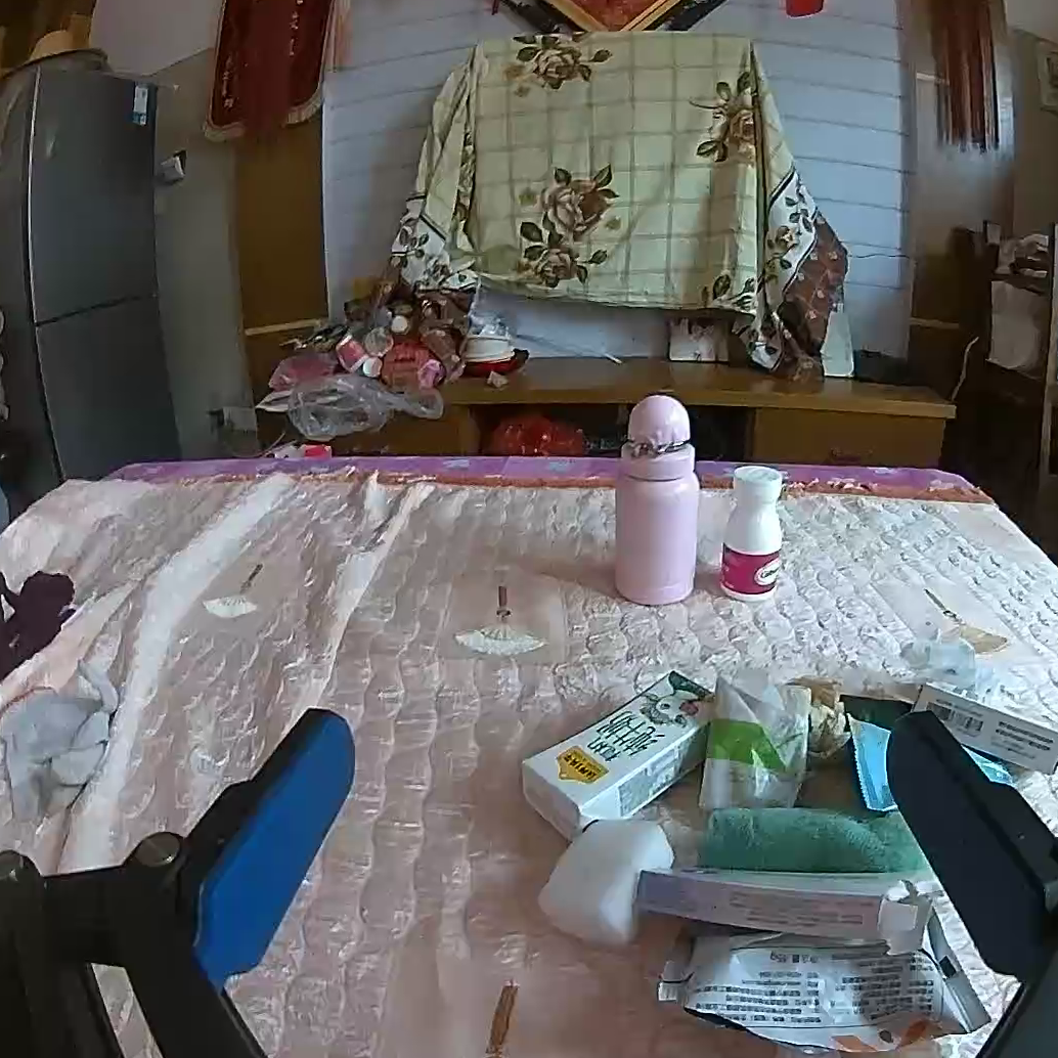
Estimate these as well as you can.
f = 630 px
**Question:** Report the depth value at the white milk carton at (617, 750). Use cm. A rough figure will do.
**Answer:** approx. 32 cm

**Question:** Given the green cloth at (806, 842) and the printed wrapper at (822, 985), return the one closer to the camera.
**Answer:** the printed wrapper

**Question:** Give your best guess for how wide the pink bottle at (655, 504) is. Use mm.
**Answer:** approx. 68 mm

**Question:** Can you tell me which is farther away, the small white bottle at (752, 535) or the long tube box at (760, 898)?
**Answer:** the small white bottle

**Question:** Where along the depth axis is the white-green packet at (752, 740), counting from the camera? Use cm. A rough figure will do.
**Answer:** approx. 32 cm

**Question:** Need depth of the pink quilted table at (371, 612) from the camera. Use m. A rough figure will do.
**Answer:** approx. 0.50 m

